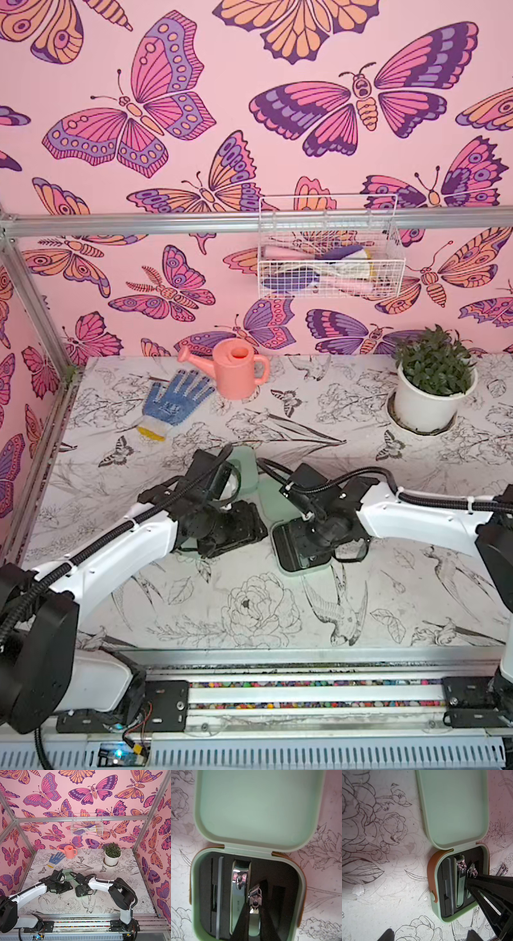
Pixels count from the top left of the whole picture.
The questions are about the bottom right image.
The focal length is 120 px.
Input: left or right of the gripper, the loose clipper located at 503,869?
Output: That's right.
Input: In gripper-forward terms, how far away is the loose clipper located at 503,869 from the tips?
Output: Around 6.7 inches to go.
